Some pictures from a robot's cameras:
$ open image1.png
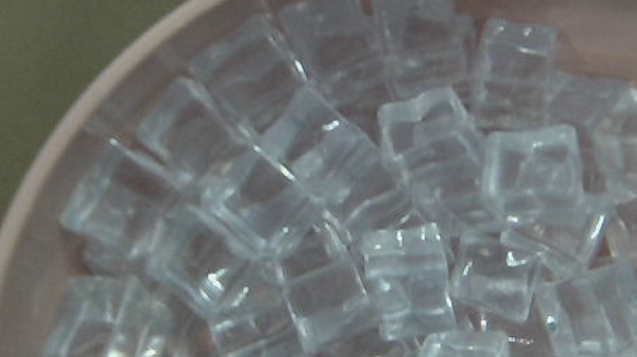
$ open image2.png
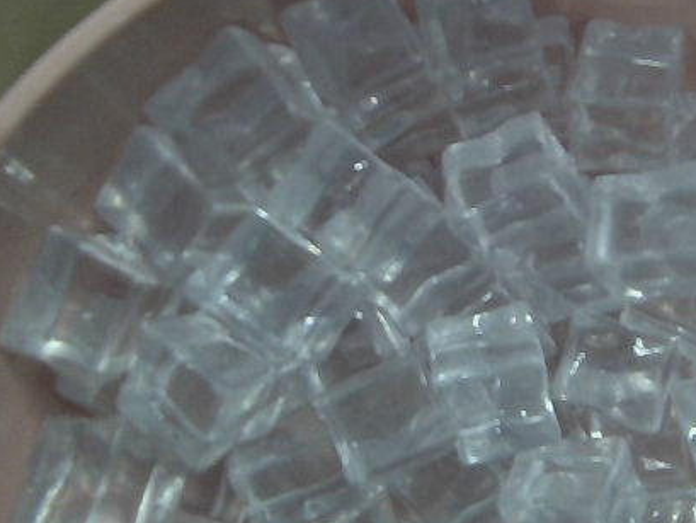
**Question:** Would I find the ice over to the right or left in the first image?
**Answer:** Right

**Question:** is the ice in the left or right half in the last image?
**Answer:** Right

